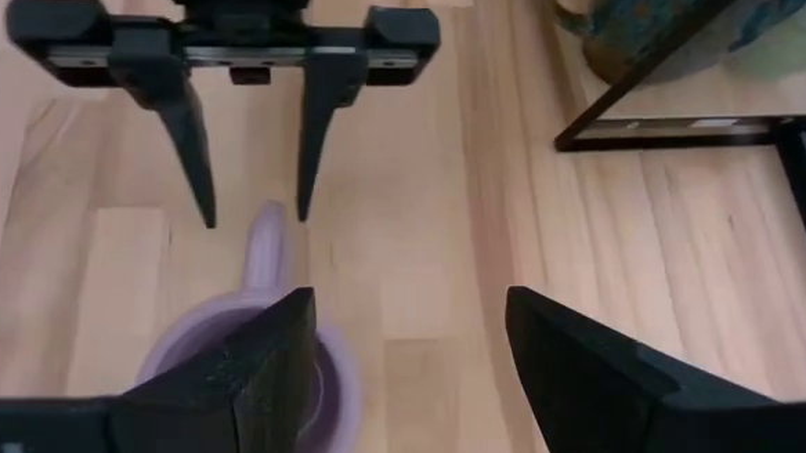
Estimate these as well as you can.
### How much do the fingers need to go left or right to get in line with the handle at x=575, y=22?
0.115 m right.

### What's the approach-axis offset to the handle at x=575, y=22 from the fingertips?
0.212 m.

